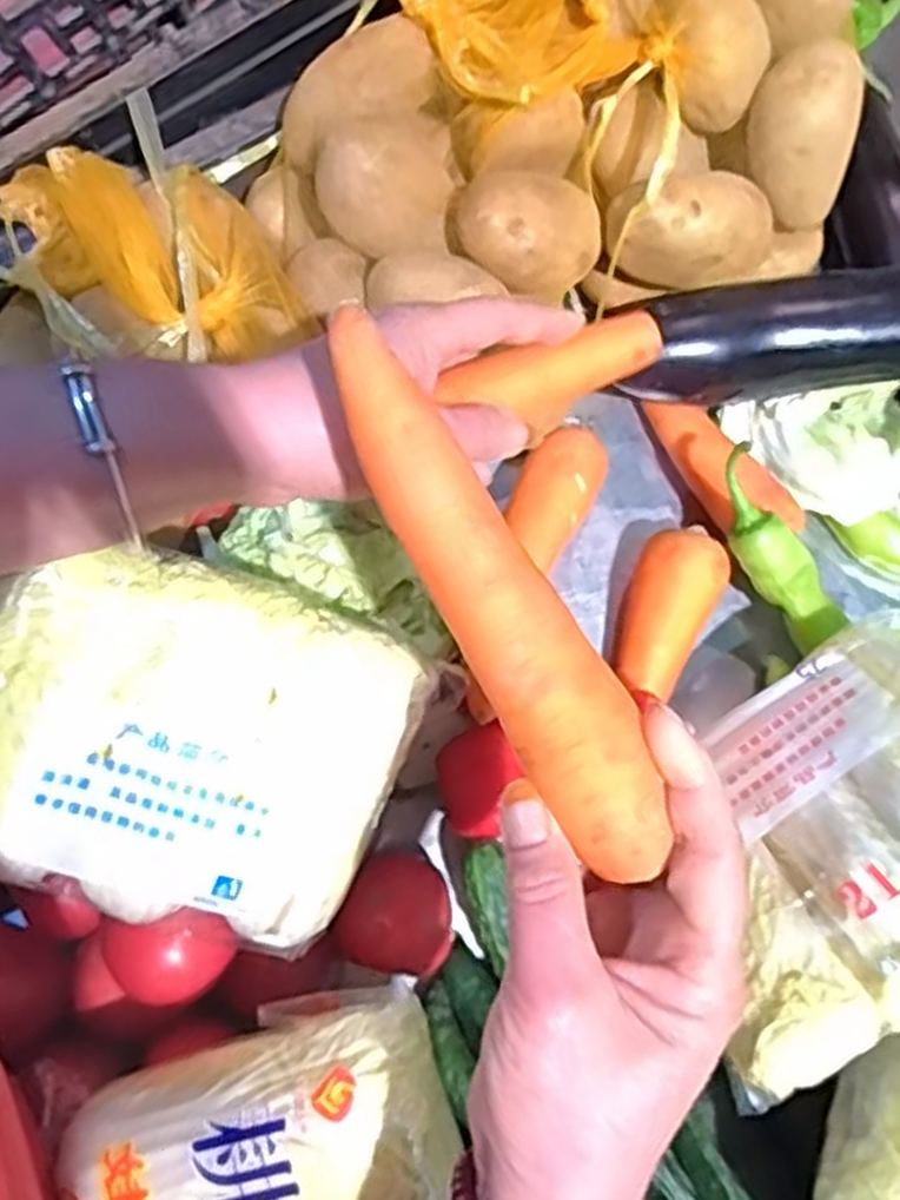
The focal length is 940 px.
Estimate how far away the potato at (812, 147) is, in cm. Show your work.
Endpoints: (836, 38), (783, 229)
True size ≈ 10.1 cm
Size in pixels = √((836 − 783)² + (229 − 38)²) = 198 px
Depth = focal length × true size ÷ size in pixels = 940 × 10.1 ÷ 198 = 47.9 cm
